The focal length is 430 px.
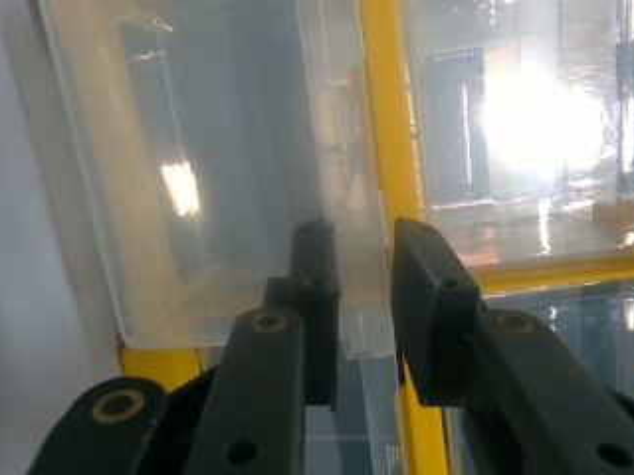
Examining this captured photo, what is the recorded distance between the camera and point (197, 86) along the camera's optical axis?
15.2 cm

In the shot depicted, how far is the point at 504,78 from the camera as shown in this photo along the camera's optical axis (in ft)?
0.481

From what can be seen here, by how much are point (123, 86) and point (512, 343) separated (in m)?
0.143

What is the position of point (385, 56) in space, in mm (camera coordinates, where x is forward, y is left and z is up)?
(125, -20, 53)

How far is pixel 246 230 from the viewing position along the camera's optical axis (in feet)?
0.535

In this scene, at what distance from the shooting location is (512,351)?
6.5cm

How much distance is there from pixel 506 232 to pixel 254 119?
9.8 centimetres

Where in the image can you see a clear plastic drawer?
[230,167]

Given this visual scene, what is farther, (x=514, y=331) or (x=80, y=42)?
(x=80, y=42)

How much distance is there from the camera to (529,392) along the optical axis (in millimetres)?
56

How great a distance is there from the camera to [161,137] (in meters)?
0.155

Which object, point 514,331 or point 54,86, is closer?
point 514,331

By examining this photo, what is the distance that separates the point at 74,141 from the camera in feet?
0.499

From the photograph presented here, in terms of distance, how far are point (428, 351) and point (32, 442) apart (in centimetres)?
12.0

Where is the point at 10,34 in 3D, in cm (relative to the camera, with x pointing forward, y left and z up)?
(13.5, 9.6, 6.4)

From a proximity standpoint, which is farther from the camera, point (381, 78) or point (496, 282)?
point (496, 282)

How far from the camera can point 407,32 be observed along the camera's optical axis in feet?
0.457

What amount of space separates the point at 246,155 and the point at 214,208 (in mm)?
24
